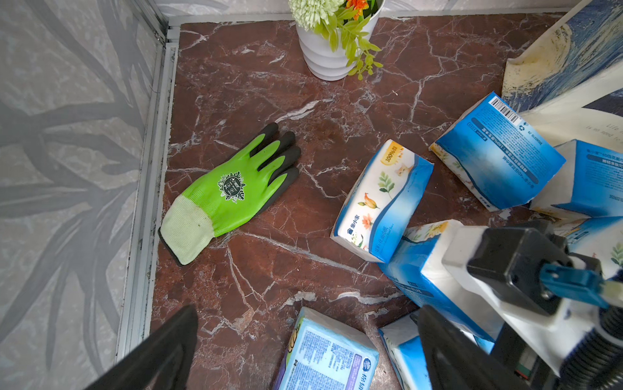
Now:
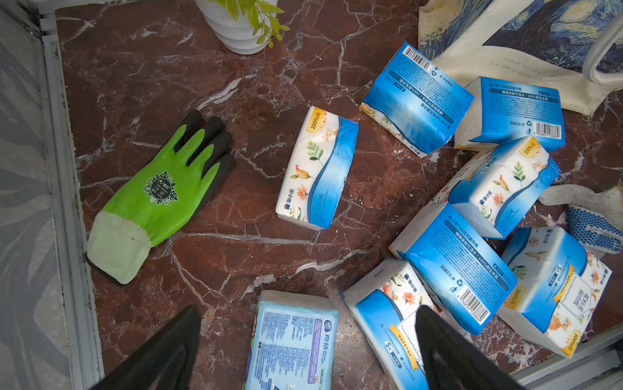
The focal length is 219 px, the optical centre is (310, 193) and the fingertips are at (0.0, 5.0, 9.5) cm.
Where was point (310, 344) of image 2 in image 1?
[346, 379]
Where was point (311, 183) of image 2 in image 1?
[377, 214]
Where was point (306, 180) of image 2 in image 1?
[372, 210]
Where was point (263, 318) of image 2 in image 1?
[304, 337]
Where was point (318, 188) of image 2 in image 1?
[383, 220]
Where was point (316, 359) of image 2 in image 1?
out of view
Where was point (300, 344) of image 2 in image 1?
[336, 376]
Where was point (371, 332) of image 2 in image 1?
[413, 381]
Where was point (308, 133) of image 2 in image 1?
[382, 164]
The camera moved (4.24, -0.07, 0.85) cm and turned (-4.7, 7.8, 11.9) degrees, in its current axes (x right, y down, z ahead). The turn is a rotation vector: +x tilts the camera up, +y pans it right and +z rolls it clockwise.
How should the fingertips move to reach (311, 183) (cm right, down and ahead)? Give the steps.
In image 1: (377, 214)
Lens distortion: small
Without the rotation = (377, 214) rotated by (4.7, -7.8, -11.9) degrees = (347, 185)
Shift in x = 347 - 311 = 36 px
Pixels from centre = 347 - 310 = 37 px
Depth = (focal length · move right - pixels from centre · move ahead) / shift = (219 · 4.24 - 37 · 0.85) / 36 = (928.56 - 31.45) / 36 = 897.11 / 36 = 24.9 cm
Right of the camera = (x - centre x) · depth / focal length = (311 - 310) · 24.9 / 219 = 0.1 cm
Down from the camera = (y - centre y) · depth / focal length = (183 - 193) · 24.9 / 219 = -1.1 cm
From the fingertips = (right, down, depth) - fingertips = (0.1, -1.1, 24.9) - (0.0, 5.0, 9.5) = (0.1, -6.1, 15.4) cm
Between the fingers? no
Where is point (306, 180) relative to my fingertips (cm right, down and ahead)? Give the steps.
In image 1: (372, 210)
Lens distortion: small
Without the rotation = (372, 210) rotated by (4.7, -7.8, -11.9) degrees = (341, 182)
Shift in x = 341 - 306 = 35 px
Pixels from centre = 341 - 310 = 31 px
Depth = (focal length · move right - pixels from centre · move ahead) / shift = (219 · 4.24 - 31 · 0.85) / 35 = (928.56 - 26.35) / 35 = 902.21 / 35 = 25.8 cm
Right of the camera = (x - centre x) · depth / focal length = (306 - 310) · 25.8 / 219 = -0.5 cm
Down from the camera = (y - centre y) · depth / focal length = (180 - 193) · 25.8 / 219 = -1.5 cm
From the fingertips = (right, down, depth) - fingertips = (-0.5, -1.5, 25.8) - (0.0, 5.0, 9.5) = (-0.5, -6.5, 16.3) cm
Between the fingers? no
